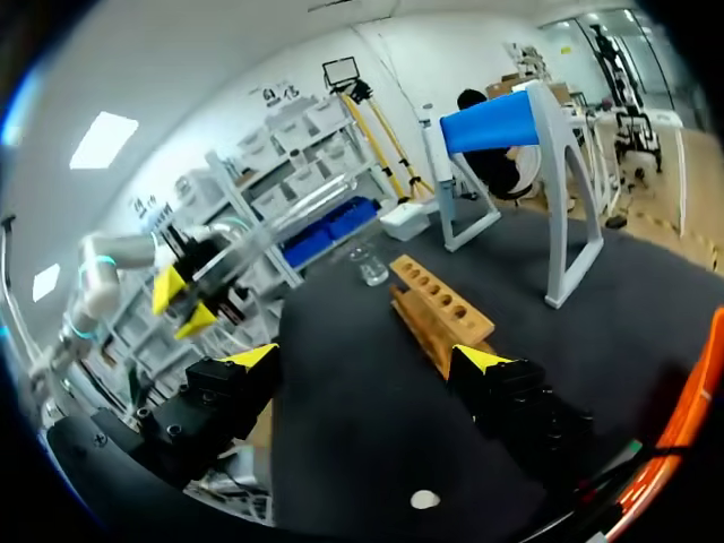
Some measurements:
- If I'm looking through this camera, how far away is the pale wooden tube rack at (440,311)?
Options: 6.0 cm | 54.3 cm | 26.1 cm | 12.5 cm
- 26.1 cm
- What distance separates the pale wooden tube rack at (440,311) from the spot at pixel (313,269)?
Options: 97.4 cm | 212.2 cm | 44.7 cm | 20.5 cm
- 212.2 cm
- Given the spot at pixel (348,98) and the spot at pixel (535,330), return the one closer to the camera.
Options: the spot at pixel (348,98) | the spot at pixel (535,330)
- the spot at pixel (535,330)
- Order the spot at pixel (292,433) and the spot at pixel (487,377) by distance to the camera: which is closest?
Options: the spot at pixel (292,433) | the spot at pixel (487,377)
- the spot at pixel (487,377)
- Range to the spot at pixel (440,395)?
Options: 25.3 cm | 5.7 cm | 2.7 cm | 12.0 cm
- 25.3 cm
